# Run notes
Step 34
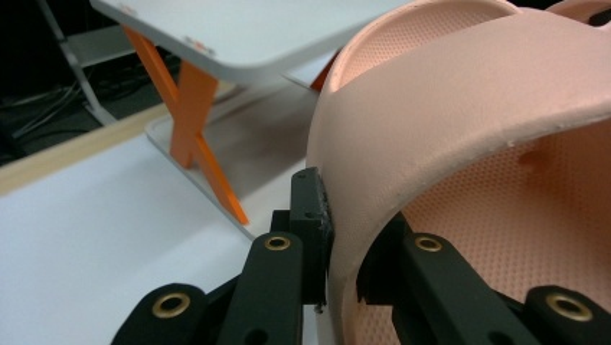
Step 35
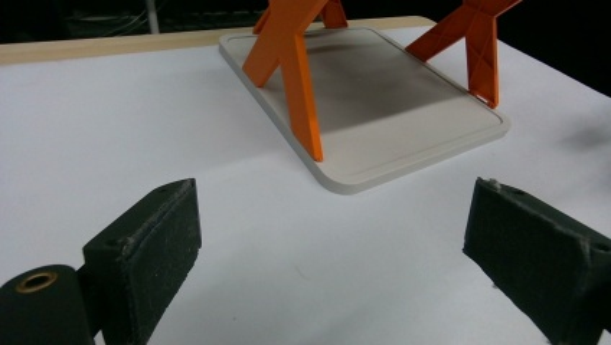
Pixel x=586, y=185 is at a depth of 295 millimeters.
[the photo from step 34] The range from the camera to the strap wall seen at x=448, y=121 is 66 millimeters.
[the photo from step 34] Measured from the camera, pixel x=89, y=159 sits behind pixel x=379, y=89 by 292 millimeters.
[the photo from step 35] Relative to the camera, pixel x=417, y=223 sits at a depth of 229 millimeters.
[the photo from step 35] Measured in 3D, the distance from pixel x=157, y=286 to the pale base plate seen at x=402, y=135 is 258 millimeters.
